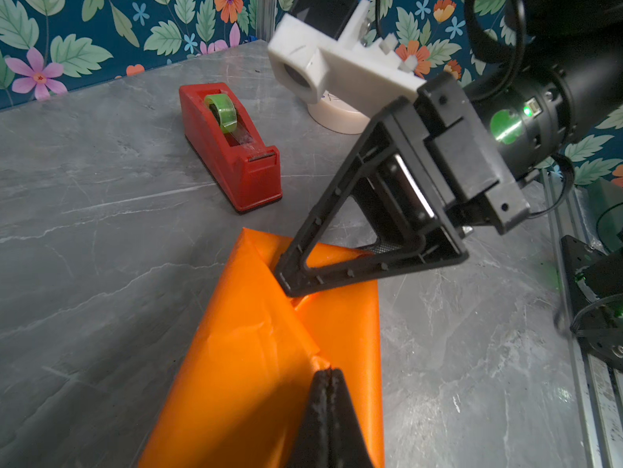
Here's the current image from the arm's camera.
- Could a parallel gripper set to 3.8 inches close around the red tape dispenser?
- yep
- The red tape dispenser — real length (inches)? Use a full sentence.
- At its longest, the red tape dispenser measures roughly 6.3 inches.
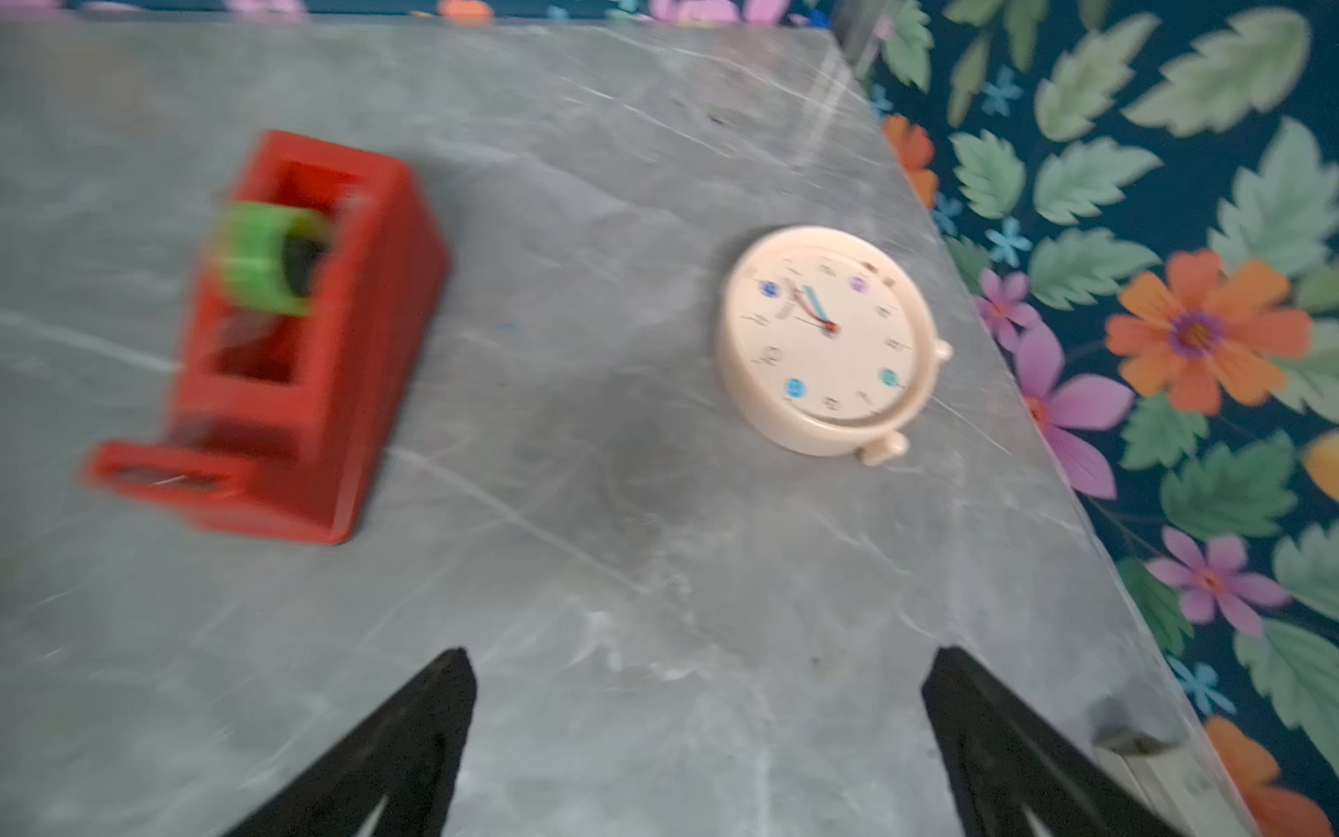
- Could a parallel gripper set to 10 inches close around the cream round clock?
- yep
